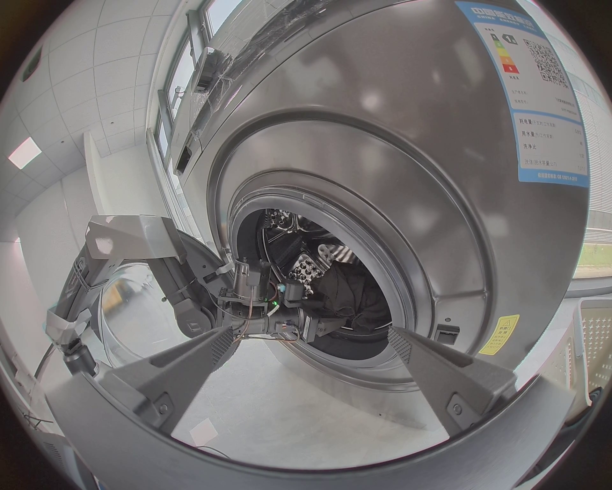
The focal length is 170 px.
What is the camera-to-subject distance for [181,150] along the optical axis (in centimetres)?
23.2

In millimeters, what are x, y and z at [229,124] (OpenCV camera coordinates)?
(-82, -129, 143)

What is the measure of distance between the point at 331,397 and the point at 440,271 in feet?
1.870

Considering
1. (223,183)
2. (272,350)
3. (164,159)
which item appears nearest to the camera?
(223,183)

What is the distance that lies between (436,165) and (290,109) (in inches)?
4.22

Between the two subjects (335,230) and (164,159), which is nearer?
(335,230)

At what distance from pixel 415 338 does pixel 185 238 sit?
1.265ft

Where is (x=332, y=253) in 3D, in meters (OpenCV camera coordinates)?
(0.088, 0.026, 0.565)

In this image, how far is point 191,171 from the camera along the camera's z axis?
0.843 feet

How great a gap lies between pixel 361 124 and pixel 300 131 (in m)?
0.050

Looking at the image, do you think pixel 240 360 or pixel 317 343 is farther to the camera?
pixel 240 360

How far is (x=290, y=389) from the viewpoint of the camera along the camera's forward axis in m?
0.474

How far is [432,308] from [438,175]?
0.354ft

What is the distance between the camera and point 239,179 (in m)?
0.192

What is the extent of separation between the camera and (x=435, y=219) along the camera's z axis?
87 millimetres

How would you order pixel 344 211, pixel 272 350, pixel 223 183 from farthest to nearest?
pixel 272 350 → pixel 223 183 → pixel 344 211

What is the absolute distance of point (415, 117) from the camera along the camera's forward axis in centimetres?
6.4

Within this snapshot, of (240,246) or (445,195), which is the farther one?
(240,246)

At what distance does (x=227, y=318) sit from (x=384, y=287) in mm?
209

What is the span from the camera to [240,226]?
0.238 m

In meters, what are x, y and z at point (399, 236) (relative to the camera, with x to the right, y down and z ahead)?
(0.067, -0.007, 0.111)

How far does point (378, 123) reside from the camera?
7.8cm

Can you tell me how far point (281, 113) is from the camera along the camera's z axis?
4.32 inches
